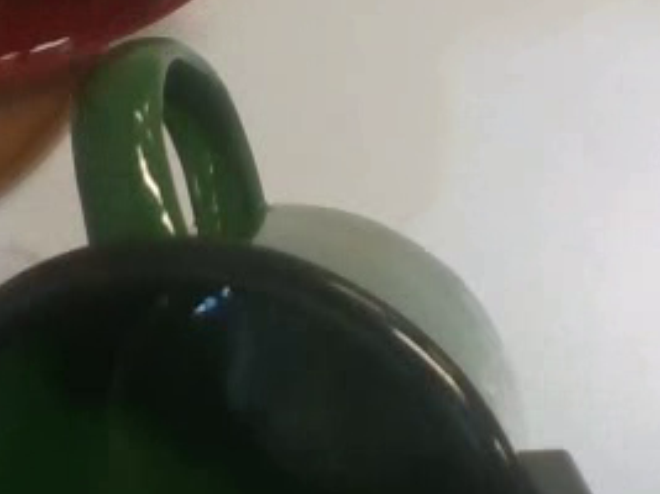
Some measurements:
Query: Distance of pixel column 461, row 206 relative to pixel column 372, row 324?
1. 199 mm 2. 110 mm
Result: 1
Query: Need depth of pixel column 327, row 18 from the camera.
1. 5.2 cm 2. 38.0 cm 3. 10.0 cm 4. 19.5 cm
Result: 2
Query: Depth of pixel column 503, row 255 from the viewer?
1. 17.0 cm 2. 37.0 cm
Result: 2
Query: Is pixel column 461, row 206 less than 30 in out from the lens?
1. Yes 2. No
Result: 1
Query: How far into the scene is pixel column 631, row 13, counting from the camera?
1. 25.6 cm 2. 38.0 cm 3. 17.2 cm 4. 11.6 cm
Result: 2
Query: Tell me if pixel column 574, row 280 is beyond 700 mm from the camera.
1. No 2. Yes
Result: 1
